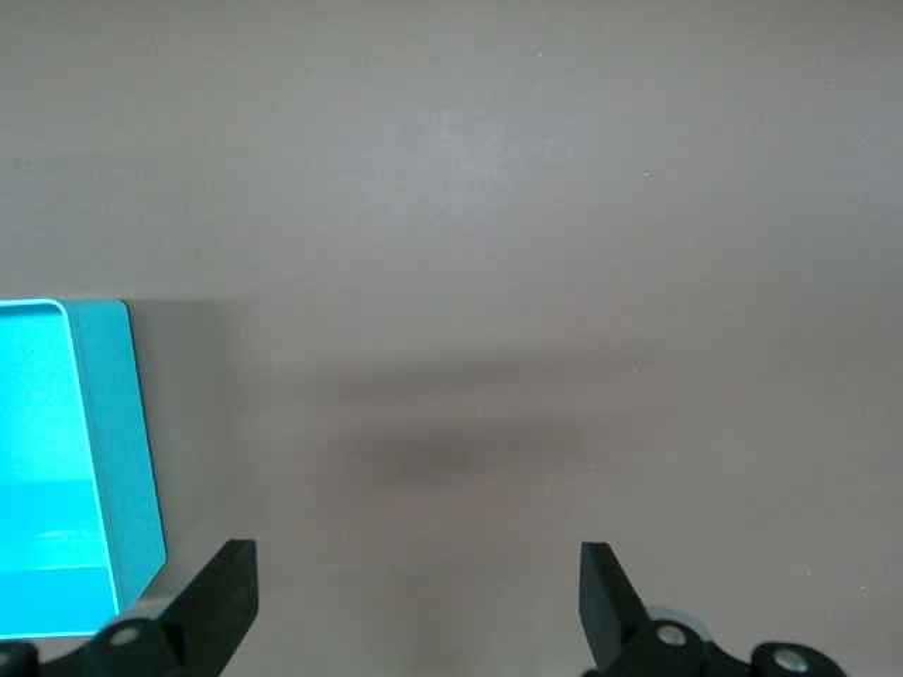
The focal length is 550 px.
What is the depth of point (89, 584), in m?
0.588
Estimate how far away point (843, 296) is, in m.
0.557
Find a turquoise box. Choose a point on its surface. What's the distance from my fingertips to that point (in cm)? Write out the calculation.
Where the fingertips would meet: pixel (421, 551), depth: about 16.4 cm
Turquoise box: pixel (82, 550), depth: about 61.3 cm
Forward = object depth - fingertip depth = 61.3 - 16.4 = 44.9 cm
Right of the fingertips: about -41.2 cm
Down from the fingertips: about 17.1 cm
Total distance = sqrt(forward^2 + right^2 + down^2) = sqrt(44.9^2 + (-41.2)^2 + 17.1^2) = 63.3 cm
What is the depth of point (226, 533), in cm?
60.9
